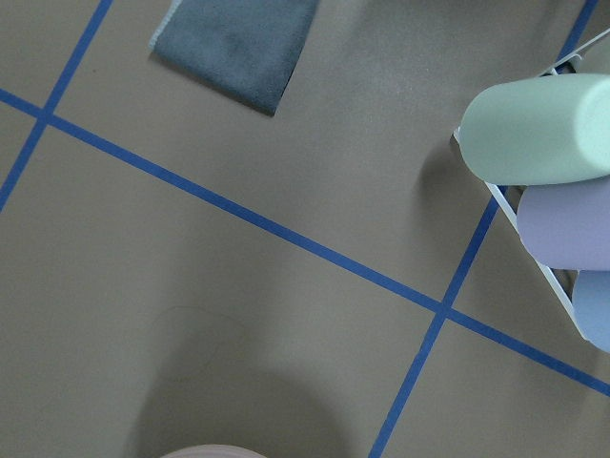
the spot at pixel (505, 429) range from camera	39.1 centimetres
the spot at pixel (10, 342) range from camera	38.7 centimetres
the spot at pixel (383, 312) range from camera	39.4 centimetres
the spot at pixel (488, 411) range from camera	39.2 centimetres
the spot at pixel (13, 161) range from camera	39.4 centimetres
the spot at pixel (111, 419) range from camera	38.7 centimetres
